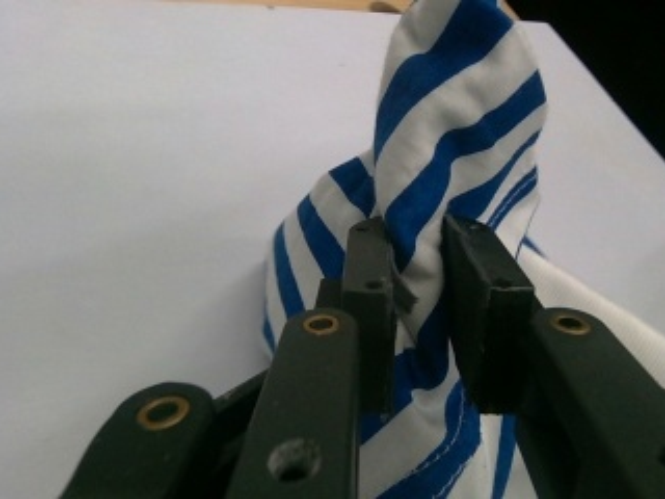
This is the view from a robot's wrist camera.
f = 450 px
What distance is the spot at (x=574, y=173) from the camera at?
35.8 cm
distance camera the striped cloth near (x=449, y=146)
9.9 cm
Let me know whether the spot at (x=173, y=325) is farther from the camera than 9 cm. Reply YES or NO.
YES
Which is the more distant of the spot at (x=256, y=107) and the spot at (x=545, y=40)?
the spot at (x=545, y=40)
